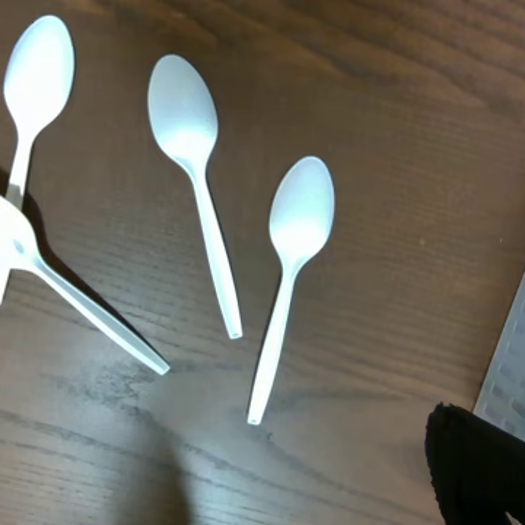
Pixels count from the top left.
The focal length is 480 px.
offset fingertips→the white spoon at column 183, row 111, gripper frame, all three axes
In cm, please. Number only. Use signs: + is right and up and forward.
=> (-0.9, +3.2, +20.5)
